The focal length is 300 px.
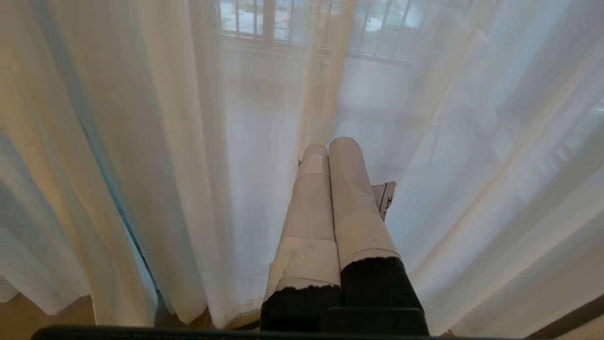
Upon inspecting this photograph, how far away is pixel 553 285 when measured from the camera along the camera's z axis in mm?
719

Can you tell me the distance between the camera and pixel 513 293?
0.76 m

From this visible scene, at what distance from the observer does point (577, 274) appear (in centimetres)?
68.0

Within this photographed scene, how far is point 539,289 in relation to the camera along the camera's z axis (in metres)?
0.74

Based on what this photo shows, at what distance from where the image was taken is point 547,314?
2.528 feet
